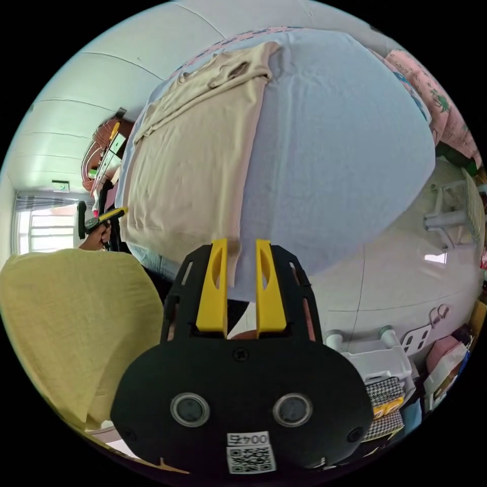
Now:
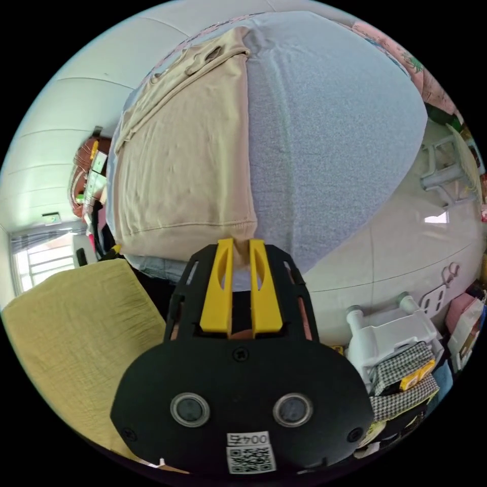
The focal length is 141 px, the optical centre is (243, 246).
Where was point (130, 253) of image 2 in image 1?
[132, 242]
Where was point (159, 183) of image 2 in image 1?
[168, 190]
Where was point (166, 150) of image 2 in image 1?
[178, 161]
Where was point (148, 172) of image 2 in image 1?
[160, 175]
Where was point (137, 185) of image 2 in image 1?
[148, 184]
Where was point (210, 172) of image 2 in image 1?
[211, 195]
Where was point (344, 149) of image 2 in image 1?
[327, 198]
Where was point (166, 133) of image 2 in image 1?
[181, 143]
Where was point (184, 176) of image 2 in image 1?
[189, 191]
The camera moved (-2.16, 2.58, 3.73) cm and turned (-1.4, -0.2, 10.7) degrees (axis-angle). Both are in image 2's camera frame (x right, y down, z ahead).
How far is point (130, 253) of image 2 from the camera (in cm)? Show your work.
In image 1: (132, 242)
Lens distortion: too large to triangulate
Estimated depth: about 32.6 cm
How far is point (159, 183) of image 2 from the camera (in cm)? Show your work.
In image 1: (168, 190)
Lens distortion: too large to triangulate
Estimated depth: about 23.7 cm
